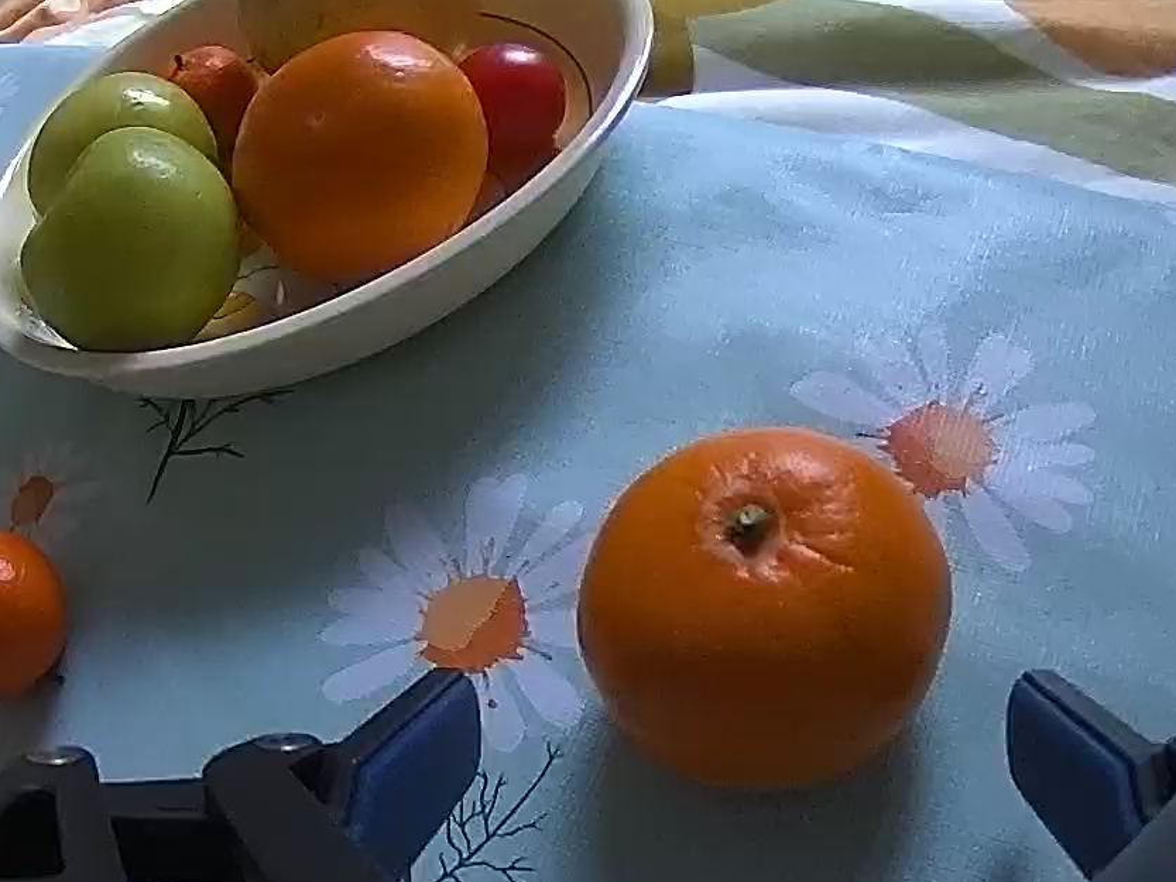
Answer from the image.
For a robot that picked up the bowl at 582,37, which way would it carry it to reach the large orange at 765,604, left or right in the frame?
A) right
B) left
A
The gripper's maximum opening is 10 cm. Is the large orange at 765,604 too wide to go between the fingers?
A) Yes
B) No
B
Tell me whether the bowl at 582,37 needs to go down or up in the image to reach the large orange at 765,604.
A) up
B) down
B
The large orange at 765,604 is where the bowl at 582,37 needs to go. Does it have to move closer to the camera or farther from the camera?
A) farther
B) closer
B
